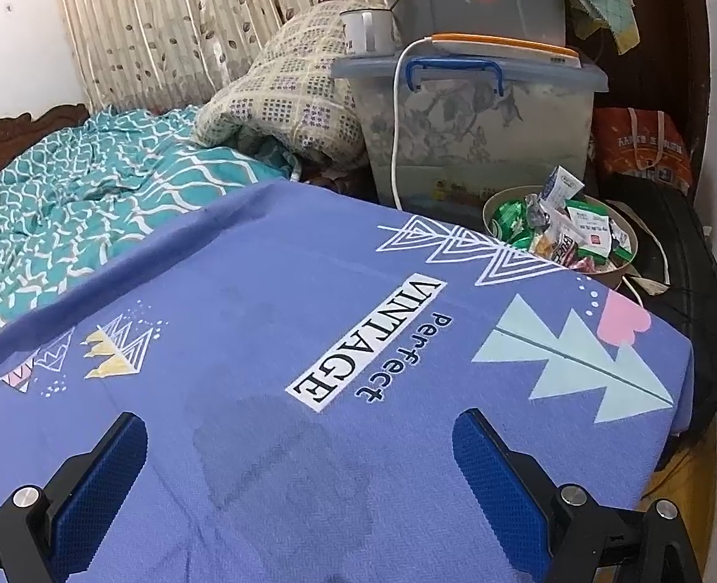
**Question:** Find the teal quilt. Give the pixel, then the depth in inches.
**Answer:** (x=63, y=230), 30 inches

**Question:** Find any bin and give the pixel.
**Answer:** (x=621, y=272)

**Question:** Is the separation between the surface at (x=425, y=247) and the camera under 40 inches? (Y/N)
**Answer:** Y.

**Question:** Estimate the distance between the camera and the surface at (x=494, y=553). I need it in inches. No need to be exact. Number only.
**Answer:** 6

